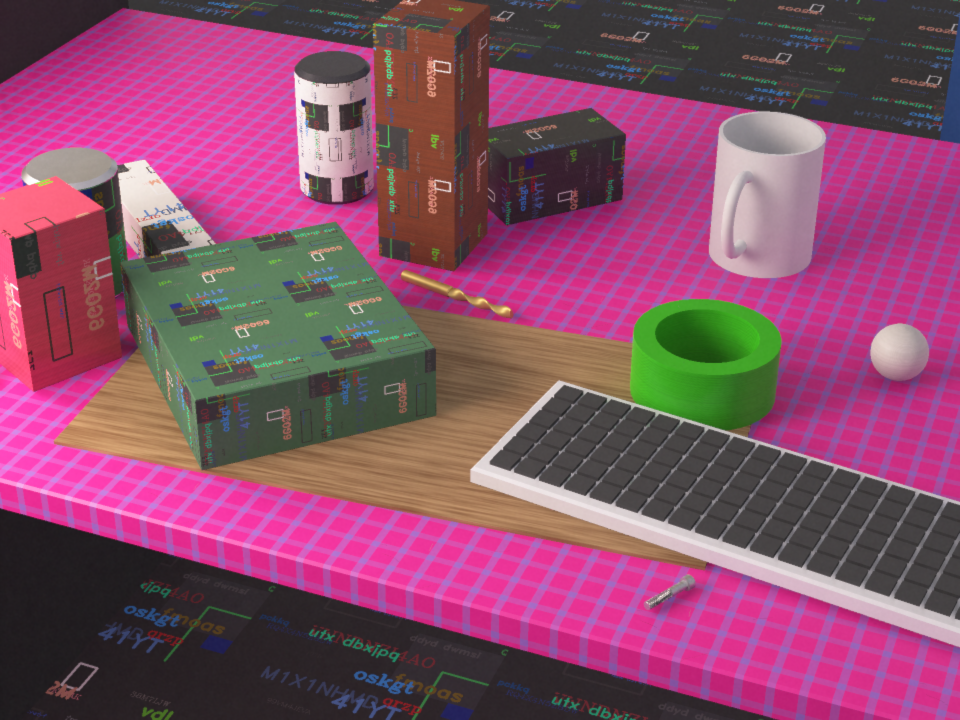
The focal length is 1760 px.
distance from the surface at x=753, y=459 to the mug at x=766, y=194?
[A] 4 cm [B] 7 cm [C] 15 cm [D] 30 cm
[D] 30 cm
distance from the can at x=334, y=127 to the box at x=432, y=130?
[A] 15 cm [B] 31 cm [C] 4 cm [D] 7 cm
[A] 15 cm
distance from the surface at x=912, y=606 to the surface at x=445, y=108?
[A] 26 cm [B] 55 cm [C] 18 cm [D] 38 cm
[B] 55 cm
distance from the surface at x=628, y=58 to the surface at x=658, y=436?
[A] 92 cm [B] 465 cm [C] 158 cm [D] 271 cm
[D] 271 cm
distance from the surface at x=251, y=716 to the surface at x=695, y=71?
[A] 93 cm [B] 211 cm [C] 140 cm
[B] 211 cm
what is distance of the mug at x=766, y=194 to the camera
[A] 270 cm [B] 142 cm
[B] 142 cm
